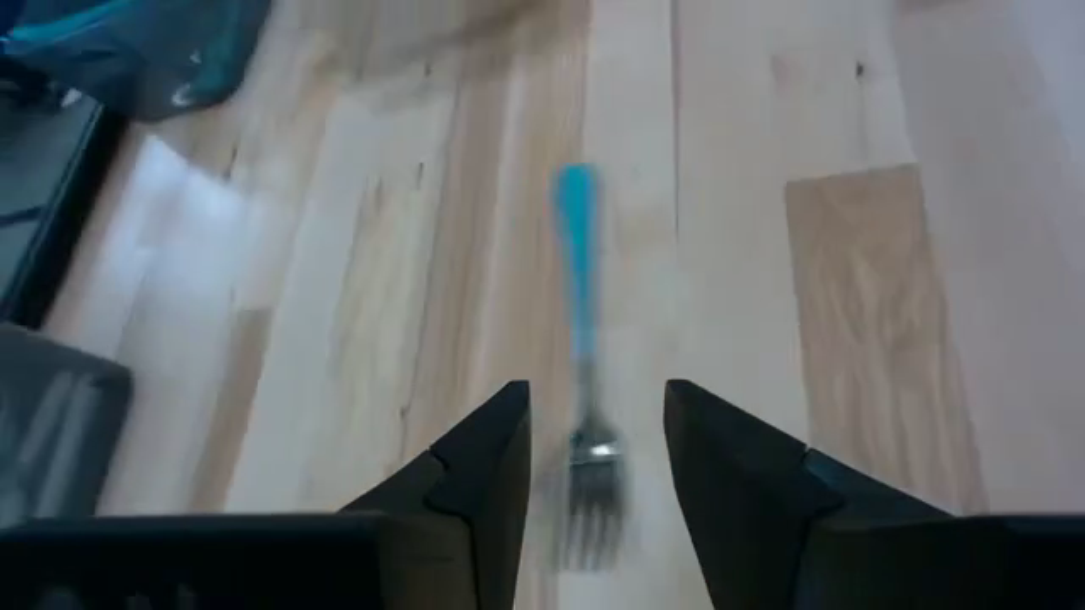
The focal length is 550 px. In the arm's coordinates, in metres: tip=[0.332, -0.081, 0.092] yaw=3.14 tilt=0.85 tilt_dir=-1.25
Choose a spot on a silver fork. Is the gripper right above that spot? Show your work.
Silver fork: pixel (594, 517)
Where the gripper would land: (674, 476)
Offset right in the picture: about -0.031 m
Offset up in the picture: about -0.013 m
Picture right, in the arm's axes = (cos(yaw), sin(yaw)) = (cos(3.14), sin(3.14)) = (-1.000, 0.002)
Picture up, in the arm's axes = (-sin(yaw), cos(yaw)) = (-0.002, -1.000)
Move = offset right * picture right + offset up * picture up = -0.031 * (-1.000, 0.002) + (-0.013) * (-0.002, -1.000) = (0.031, 0.013) m
New position = tip + move = (0.332, -0.081) + (0.031, 0.013) = (0.363, -0.068) m
Length of the move = sqrt(0.031^2 + 0.013^2) = 0.034 m
Lined up (within 0.02 m)? 0.034 >= 0.02, so no
